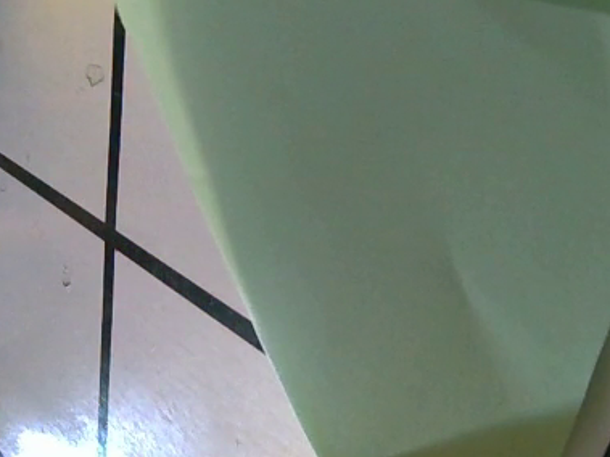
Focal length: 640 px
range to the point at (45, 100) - 140mm
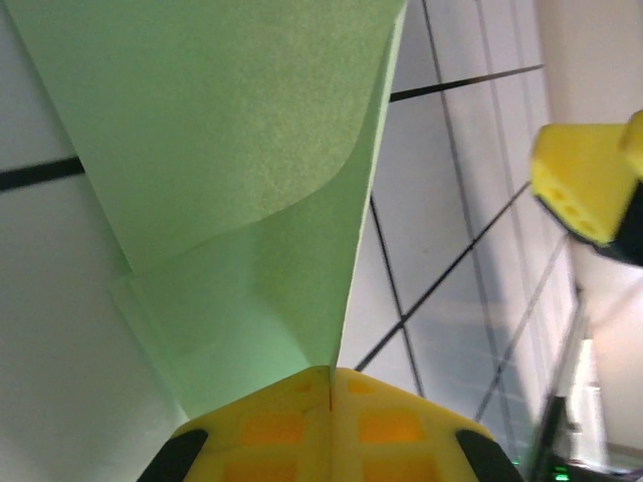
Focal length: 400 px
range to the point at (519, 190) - 347mm
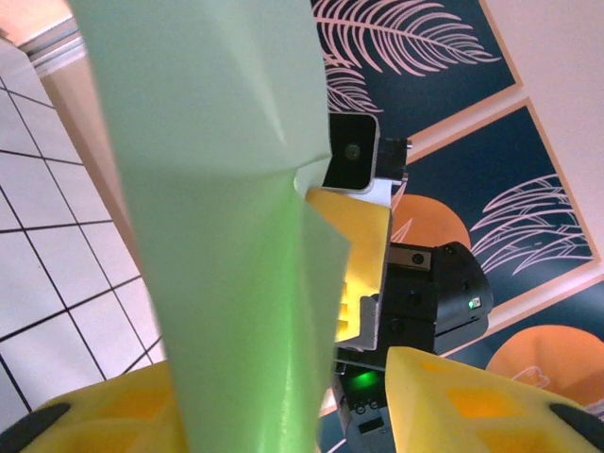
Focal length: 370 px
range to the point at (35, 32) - 609mm
